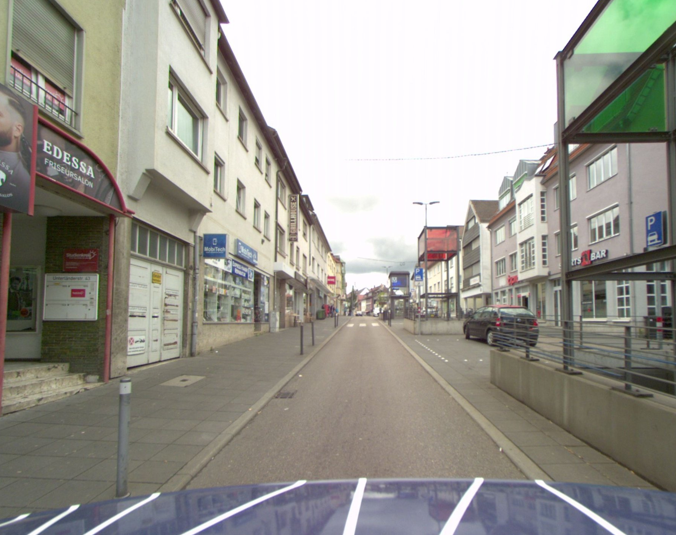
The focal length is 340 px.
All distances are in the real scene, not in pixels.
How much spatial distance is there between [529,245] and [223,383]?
23.7 m

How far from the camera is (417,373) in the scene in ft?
25.2

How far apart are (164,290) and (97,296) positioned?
2.26 meters

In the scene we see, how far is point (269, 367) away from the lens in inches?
357

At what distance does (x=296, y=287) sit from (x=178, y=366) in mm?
15407

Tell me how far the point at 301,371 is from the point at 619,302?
1660 centimetres

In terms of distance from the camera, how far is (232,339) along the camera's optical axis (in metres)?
12.3

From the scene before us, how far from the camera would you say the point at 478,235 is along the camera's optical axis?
37.7 m

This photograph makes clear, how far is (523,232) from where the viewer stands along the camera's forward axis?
2482cm

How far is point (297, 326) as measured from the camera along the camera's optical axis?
75.2ft

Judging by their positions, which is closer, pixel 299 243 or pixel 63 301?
pixel 63 301

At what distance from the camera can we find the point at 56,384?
6.01m

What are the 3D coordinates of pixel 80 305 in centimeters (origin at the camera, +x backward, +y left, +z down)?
(-631, 442, 69)

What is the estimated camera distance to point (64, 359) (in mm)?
6210

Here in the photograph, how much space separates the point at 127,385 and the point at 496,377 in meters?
6.84

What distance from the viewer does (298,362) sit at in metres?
10.0

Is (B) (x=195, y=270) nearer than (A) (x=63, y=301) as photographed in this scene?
No

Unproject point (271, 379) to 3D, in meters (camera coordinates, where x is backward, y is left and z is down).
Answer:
(-7.65, 1.47, 2.53)

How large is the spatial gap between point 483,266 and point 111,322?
34994mm

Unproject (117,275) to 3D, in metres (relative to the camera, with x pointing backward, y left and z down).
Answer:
(-6.91, 4.14, 0.19)

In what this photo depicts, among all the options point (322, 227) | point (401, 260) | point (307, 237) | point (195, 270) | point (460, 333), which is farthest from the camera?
point (401, 260)

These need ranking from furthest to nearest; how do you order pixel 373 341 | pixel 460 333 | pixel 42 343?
pixel 460 333
pixel 373 341
pixel 42 343

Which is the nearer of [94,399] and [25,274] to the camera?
[94,399]
